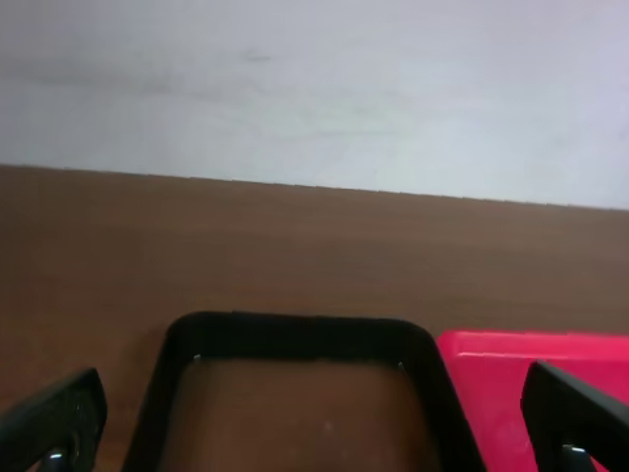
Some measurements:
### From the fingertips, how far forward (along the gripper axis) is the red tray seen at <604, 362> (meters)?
About 0.210 meters.

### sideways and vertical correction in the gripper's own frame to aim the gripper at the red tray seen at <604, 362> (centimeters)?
Move 24.9 centimeters right and 18.6 centimeters down.

